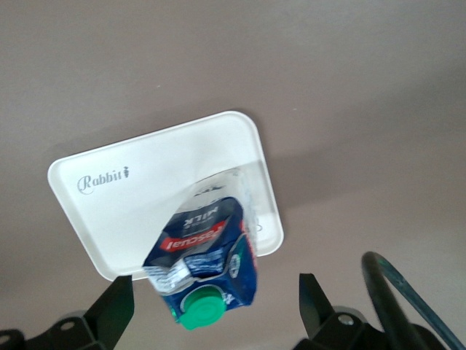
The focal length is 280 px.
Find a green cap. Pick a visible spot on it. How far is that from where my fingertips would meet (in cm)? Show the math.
Where the fingertips would meet: pixel (216, 278), depth ≈ 16.4 cm
Green cap: pixel (204, 308), depth ≈ 20.3 cm
Ahead = object depth - fingertip depth = 20.3 - 16.4 = 3.9 cm
Right of the fingertips ≈ -1.1 cm
Down from the fingertips ≈ 3.5 cm
Straight-line distance = √(ahead² + right² + down²) = √(3.9² + (-1.1)² + 3.5²) = 5.4 cm
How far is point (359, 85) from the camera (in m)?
0.342
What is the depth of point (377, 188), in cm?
38.8
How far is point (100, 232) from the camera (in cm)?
43.4
